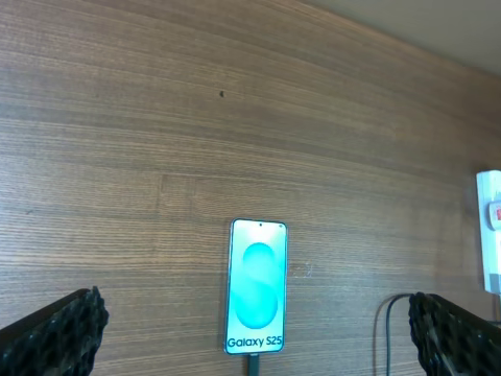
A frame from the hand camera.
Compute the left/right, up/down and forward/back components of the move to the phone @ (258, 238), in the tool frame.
Left: 0.5 cm, down: 15.0 cm, forward: 25.3 cm
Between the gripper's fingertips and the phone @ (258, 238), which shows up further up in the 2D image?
The phone @ (258, 238)
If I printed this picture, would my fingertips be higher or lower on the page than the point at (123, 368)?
Higher
